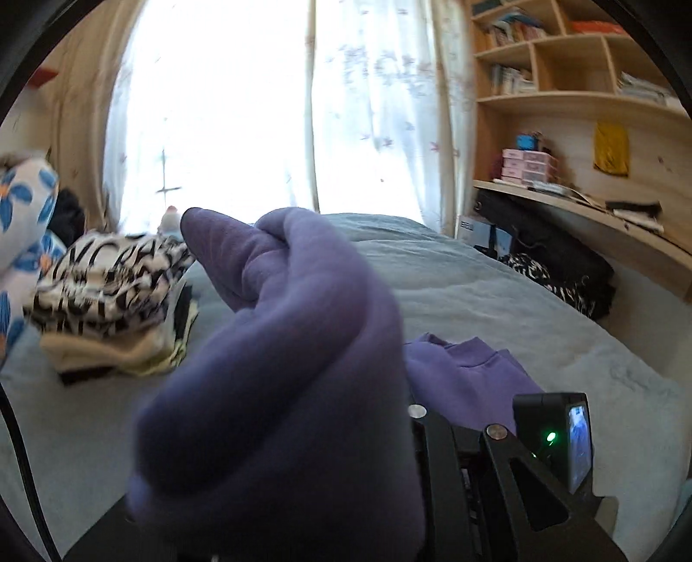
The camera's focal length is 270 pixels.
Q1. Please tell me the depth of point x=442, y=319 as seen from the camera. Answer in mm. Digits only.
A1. 480

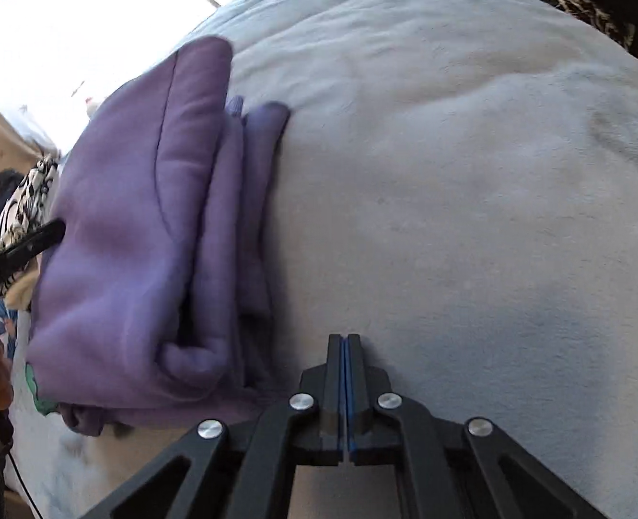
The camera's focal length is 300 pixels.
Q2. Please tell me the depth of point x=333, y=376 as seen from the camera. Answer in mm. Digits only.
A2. 89

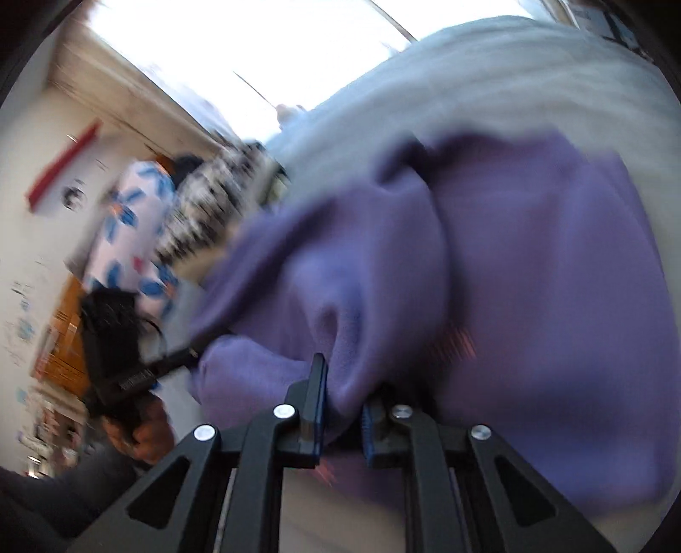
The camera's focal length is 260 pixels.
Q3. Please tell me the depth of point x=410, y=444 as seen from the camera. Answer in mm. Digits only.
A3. 66

